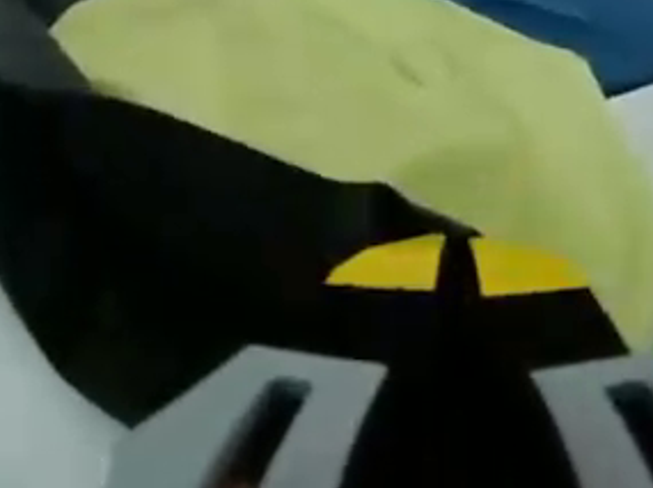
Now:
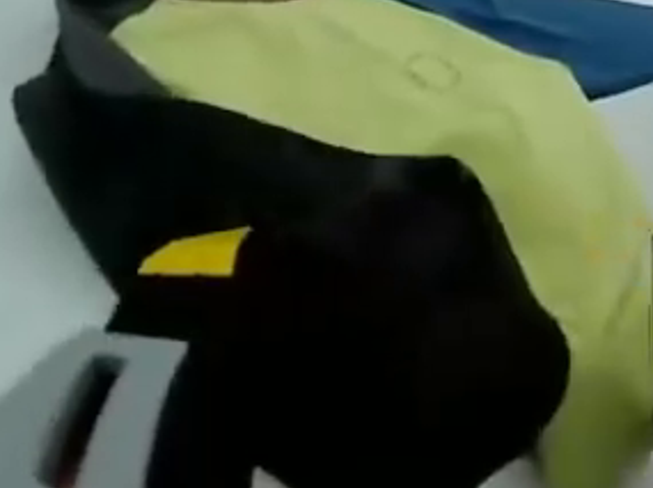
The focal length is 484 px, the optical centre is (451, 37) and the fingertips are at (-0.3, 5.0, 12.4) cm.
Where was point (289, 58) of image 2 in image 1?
[258, 48]
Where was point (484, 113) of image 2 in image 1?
[482, 112]
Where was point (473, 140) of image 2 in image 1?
[466, 145]
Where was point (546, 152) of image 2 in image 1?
[552, 158]
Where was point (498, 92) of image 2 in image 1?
[500, 87]
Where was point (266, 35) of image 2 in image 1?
[233, 20]
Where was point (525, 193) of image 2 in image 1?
[526, 205]
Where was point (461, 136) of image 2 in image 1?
[453, 140]
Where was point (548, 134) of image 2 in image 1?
[555, 136]
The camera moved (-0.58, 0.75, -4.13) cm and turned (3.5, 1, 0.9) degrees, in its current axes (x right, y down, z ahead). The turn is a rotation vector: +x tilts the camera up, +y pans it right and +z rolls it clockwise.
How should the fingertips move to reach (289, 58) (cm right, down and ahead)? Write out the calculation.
In image 1: (258, 48)
Lens distortion: too large to triangulate
Depth ≈ 24.4 cm
Right of the camera ≈ -8.5 cm
Down from the camera ≈ 1.1 cm
From the fingertips = (right, down, depth) - fingertips = (-8.5, 1.1, 24.4) - (-0.3, 5.0, 12.4) = (-8.2, -3.9, 12.0) cm
Would closing now pinch that exact spot? no
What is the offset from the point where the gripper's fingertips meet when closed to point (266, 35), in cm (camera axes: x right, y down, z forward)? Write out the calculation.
In image 1: (233, 20)
Lens distortion: too large to triangulate
Depth ≈ 25.1 cm
Right of the camera ≈ -10.1 cm
Down from the camera ≈ -0.1 cm
From the fingertips = (right, down, depth) - fingertips = (-10.1, -0.1, 25.1) - (-0.3, 5.0, 12.4) = (-9.8, -5.1, 12.7) cm
Would closing now pinch that exact spot? no
